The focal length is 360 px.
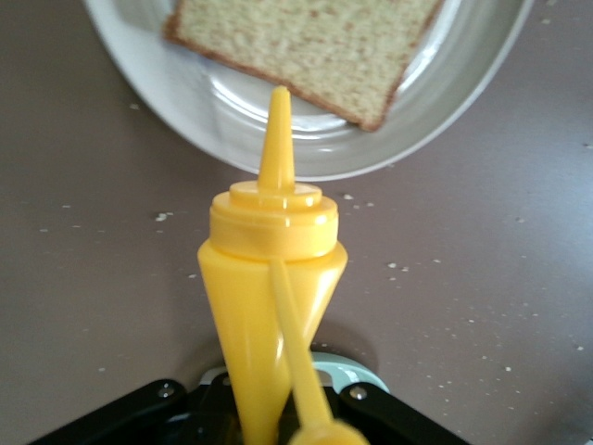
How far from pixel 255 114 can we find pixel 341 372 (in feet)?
0.708

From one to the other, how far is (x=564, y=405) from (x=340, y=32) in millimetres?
562

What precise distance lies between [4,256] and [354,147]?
223 mm

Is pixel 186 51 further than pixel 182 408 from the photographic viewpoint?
Yes

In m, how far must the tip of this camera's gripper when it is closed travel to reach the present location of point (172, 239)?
0.112

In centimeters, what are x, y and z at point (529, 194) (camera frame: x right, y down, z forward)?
(17.6, -2.3, 27.1)

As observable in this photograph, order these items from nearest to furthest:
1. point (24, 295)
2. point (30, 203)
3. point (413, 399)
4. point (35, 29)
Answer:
point (35, 29) → point (30, 203) → point (24, 295) → point (413, 399)

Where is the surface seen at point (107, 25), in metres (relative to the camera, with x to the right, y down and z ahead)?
(-0.080, -0.083, 0.149)

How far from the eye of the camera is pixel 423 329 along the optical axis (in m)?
0.332

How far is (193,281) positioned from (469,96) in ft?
0.687

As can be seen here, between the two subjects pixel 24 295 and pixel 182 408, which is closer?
pixel 182 408

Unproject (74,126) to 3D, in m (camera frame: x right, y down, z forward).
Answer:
(-0.119, -0.052, 0.189)

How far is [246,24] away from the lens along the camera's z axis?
16.0cm

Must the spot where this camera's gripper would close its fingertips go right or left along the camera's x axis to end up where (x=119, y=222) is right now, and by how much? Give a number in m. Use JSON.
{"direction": "left", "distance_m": 0.100}

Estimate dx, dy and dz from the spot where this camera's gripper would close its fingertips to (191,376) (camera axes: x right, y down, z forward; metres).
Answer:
(-0.082, 0.072, 0.143)

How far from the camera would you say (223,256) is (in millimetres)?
103

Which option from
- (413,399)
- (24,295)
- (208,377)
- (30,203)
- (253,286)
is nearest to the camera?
(253,286)

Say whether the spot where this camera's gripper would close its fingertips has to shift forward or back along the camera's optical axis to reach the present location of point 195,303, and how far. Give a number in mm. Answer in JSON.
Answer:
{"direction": "forward", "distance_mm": 102}

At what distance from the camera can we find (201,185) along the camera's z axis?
8.62 inches

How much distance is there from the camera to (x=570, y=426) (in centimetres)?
51.2

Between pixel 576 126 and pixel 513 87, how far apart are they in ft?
0.216

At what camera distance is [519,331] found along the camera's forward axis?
0.363 meters

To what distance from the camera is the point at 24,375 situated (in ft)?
0.891

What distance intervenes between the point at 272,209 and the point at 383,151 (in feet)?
0.394

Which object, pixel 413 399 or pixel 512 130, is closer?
pixel 512 130

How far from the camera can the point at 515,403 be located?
44.4 cm

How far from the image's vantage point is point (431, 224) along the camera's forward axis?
0.881 feet
